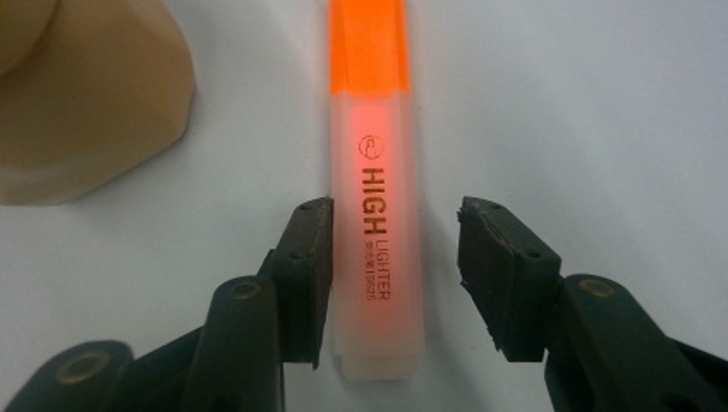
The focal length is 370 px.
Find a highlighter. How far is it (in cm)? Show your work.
Pixel: (378, 278)
Edges: (331, 190), (414, 189)
Size in the image = √((414 - 331)² + (190 - 189)²) = 83 px
True size ≈ 2.4 cm
Distance from the camera = focal length × true size / size in the image = 370 × 2.4 / 83 = 10.7 cm
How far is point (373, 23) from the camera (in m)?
0.109
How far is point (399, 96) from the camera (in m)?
0.108
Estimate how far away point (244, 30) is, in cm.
12.3
